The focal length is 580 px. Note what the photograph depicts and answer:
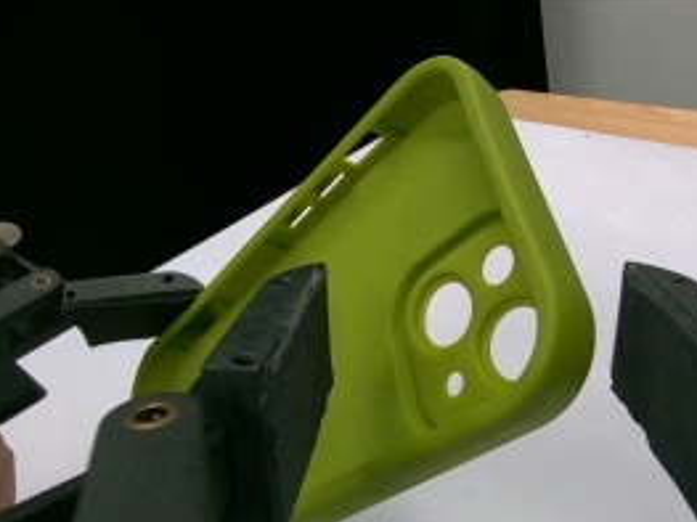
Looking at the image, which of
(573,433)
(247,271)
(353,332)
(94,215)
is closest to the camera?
(353,332)

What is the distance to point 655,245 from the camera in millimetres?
313

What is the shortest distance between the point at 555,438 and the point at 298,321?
0.194 metres

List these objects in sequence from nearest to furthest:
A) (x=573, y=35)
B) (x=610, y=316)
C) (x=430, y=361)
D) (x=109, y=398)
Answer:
(x=430, y=361) → (x=610, y=316) → (x=109, y=398) → (x=573, y=35)

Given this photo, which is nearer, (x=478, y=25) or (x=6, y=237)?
(x=6, y=237)

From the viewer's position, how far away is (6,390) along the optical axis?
19.1 cm

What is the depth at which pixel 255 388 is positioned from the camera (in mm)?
69

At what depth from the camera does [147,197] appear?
111.3 cm

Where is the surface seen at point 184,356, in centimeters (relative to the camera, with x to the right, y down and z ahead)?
(-5.3, 3.1, 19.7)

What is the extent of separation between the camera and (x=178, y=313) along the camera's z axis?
0.188 m

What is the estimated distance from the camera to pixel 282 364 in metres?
0.074

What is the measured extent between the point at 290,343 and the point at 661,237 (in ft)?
1.008

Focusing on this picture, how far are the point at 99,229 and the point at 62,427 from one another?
785 millimetres

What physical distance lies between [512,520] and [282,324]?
0.178m

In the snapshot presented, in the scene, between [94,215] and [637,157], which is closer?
[637,157]

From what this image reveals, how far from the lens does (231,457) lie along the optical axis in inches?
2.83

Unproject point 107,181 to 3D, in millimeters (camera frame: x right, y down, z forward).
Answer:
(-413, -138, 1064)

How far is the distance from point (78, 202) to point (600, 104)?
868mm

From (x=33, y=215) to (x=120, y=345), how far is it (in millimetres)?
710

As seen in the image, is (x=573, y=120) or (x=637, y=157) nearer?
(x=637, y=157)

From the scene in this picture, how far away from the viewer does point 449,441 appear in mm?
89

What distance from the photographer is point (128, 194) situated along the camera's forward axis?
1.092 m

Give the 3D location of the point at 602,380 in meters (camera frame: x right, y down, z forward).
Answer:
(0.117, 0.055, 0.251)
